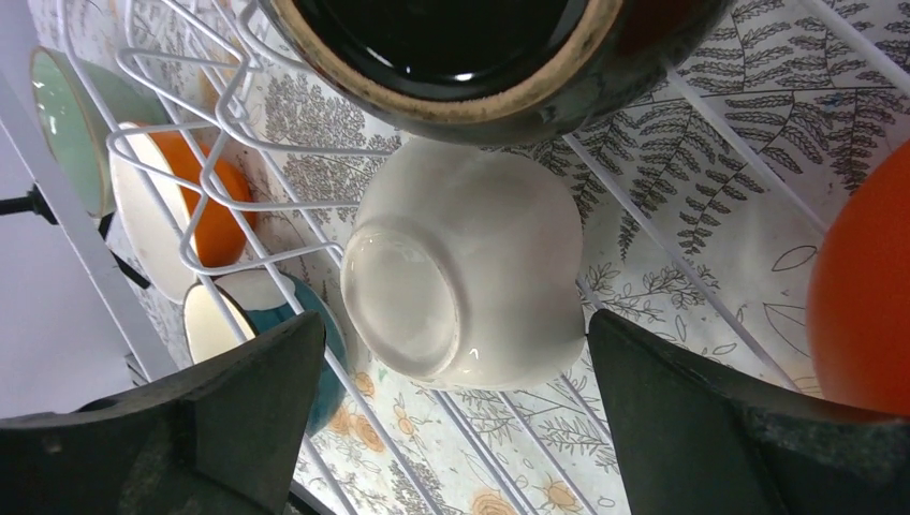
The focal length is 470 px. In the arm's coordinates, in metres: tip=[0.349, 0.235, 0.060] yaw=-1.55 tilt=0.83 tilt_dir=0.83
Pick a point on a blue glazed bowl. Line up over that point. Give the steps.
Blue glazed bowl: pixel (260, 308)
Spot straight below the gripper: (456, 319)
Offset right in the picture ~ -0.131 m
Offset up in the picture ~ -0.033 m, ignoring height (the point only appears above the landing spot because of the viewpoint)
Picture right, in the arm's axes = (cos(yaw), sin(yaw)) = (cos(-1.55), sin(-1.55)) = (0.021, -1.000)
Picture up, in the arm's axes = (-sin(yaw), cos(yaw)) = (1.000, 0.021)
Move = offset right * picture right + offset up * picture up = -0.131 * (0.021, -1.000) + (-0.033) * (1.000, 0.021) = (-0.036, 0.130) m
New position = tip + move = (0.349, 0.235) + (-0.036, 0.130) = (0.313, 0.365) m
Distance to move = sqrt((-0.036)**2 + 0.130**2) = 0.135 m
Lined up already (within 0.02 m)? 0.135 >= 0.02, so no
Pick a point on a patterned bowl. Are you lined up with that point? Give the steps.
Patterned bowl: pixel (554, 59)
Spot straight below the gripper: (456, 319)
Offset right in the picture ~ 0.051 m
Offset up in the picture ~ 0.073 m
Picture right, in the arm's axes = (cos(yaw), sin(yaw)) = (cos(-1.55), sin(-1.55)) = (0.021, -1.000)
Picture up, in the arm's axes = (-sin(yaw), cos(yaw)) = (1.000, 0.021)
Move = offset right * picture right + offset up * picture up = 0.051 * (0.021, -1.000) + 0.073 * (1.000, 0.021) = (0.074, -0.049) m
New position = tip + move = (0.349, 0.235) + (0.074, -0.049) = (0.423, 0.186) m
Distance to move = sqrt(0.074**2 + (-0.049)**2) = 0.089 m
Lined up (within 0.02 m)? 0.089 >= 0.02, so no
